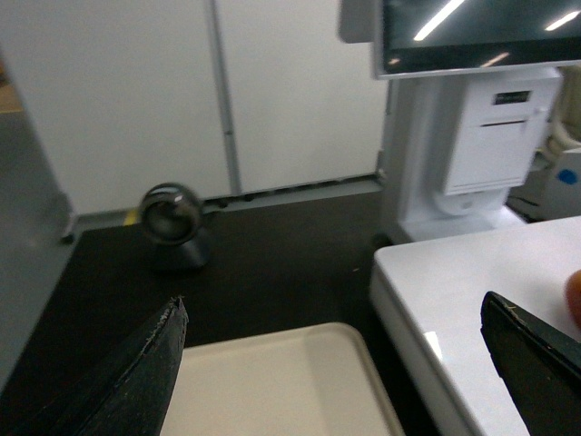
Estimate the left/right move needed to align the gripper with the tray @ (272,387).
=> 0.037 m to the left
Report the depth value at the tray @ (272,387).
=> 0.402 m
